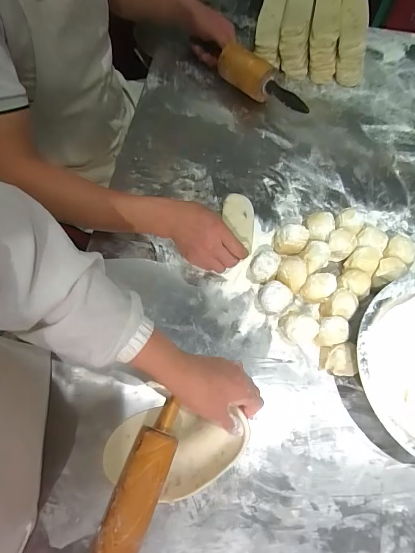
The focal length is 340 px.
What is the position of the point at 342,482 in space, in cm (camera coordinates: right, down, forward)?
(19.8, 30.3, 47.5)

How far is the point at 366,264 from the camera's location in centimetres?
55.0

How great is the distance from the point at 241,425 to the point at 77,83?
69.2 centimetres

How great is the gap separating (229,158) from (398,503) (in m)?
0.66

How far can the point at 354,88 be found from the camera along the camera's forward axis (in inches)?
29.90

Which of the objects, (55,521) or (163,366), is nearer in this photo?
(163,366)

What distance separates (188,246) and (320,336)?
9.90 inches

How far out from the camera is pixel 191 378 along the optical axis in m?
0.39

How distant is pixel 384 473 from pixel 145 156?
2.279 ft

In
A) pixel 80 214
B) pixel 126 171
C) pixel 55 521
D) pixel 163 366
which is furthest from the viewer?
pixel 126 171

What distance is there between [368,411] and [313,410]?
8.6 centimetres

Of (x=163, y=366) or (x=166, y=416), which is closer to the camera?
(x=163, y=366)

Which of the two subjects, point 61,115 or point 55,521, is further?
point 61,115

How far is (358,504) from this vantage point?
46.6 centimetres

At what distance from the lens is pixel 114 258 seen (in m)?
0.61

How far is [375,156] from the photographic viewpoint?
69.2cm

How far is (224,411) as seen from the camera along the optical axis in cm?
40.2

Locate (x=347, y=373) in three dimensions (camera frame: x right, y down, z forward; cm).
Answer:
(21.5, 14.9, 50.5)

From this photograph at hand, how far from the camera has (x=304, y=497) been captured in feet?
1.54

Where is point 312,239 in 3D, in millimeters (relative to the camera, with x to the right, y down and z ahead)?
(181, -64, 579)

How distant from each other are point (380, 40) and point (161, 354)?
0.90 meters

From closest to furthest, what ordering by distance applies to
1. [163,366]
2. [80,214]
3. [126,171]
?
[163,366] < [80,214] < [126,171]

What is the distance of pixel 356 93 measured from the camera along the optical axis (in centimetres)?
75.1
